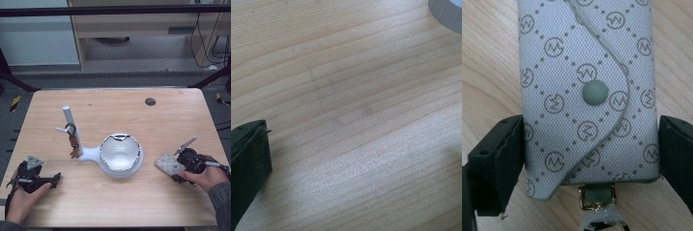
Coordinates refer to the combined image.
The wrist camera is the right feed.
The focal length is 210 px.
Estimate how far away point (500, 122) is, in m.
0.08
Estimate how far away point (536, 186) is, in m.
0.08
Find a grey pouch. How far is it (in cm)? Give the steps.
Pixel: (588, 92)
Edge pixels: (522, 100), (653, 93)
Span in pixels = √((653 - 522)² + (100 - 93)²) = 131 px
Actual span ≈ 5.2 cm
Distance from the camera = focal length · actual span / span in pixels = 210 · 5.2 / 131 = 8.3 cm
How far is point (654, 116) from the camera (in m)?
0.08
